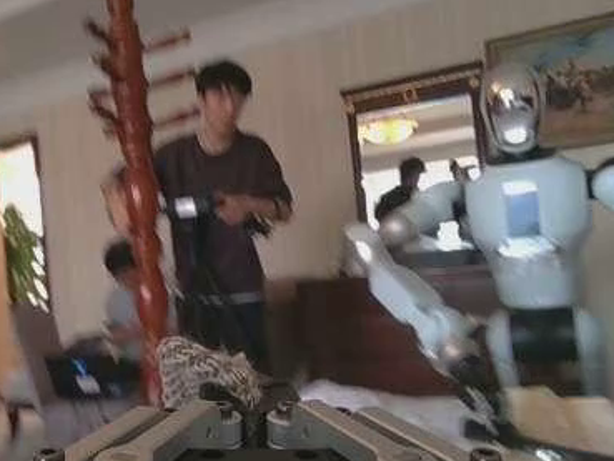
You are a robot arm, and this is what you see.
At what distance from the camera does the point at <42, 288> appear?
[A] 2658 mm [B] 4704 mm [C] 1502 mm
[B] 4704 mm
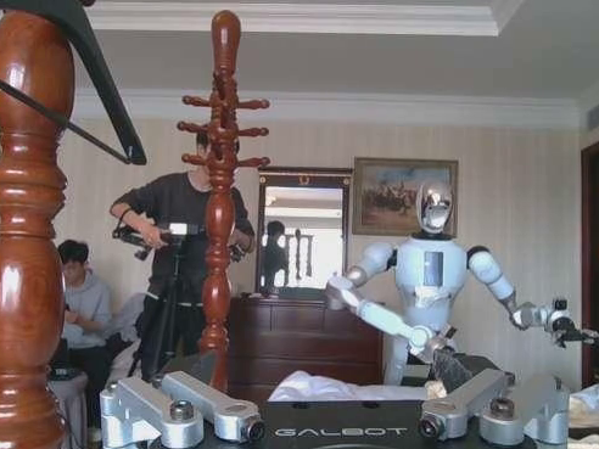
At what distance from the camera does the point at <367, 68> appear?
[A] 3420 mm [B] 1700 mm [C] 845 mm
[A] 3420 mm
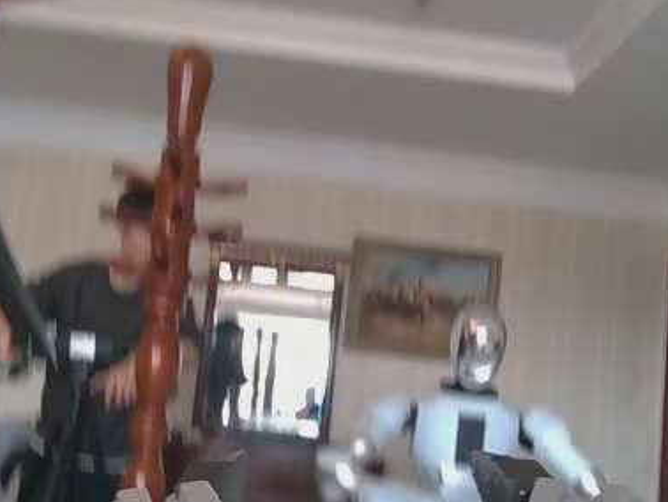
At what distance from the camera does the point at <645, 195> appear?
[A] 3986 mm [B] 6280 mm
[A] 3986 mm
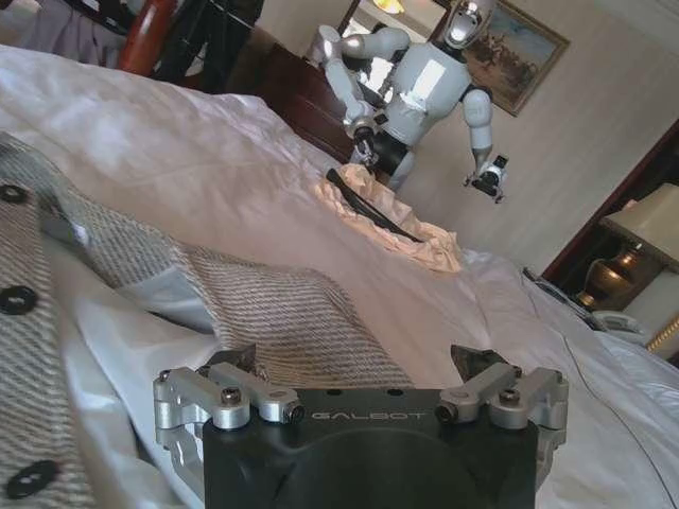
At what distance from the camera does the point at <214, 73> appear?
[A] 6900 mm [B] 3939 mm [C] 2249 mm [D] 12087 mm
[C] 2249 mm
